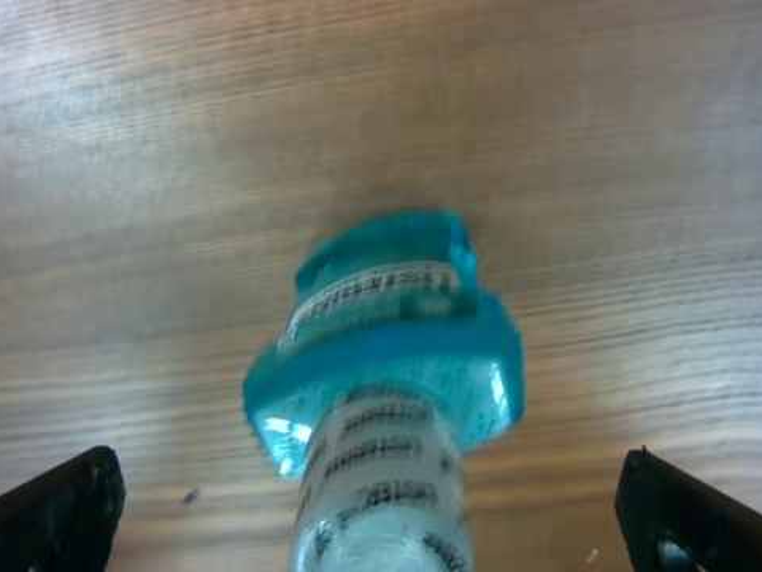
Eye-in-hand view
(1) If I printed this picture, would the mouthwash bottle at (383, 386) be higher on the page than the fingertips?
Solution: Yes.
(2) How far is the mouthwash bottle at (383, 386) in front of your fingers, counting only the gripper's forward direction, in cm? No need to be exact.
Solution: Estimated 3 cm.
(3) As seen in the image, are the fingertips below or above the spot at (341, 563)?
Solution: The fingertips appear above the spot at (341, 563) in the image.
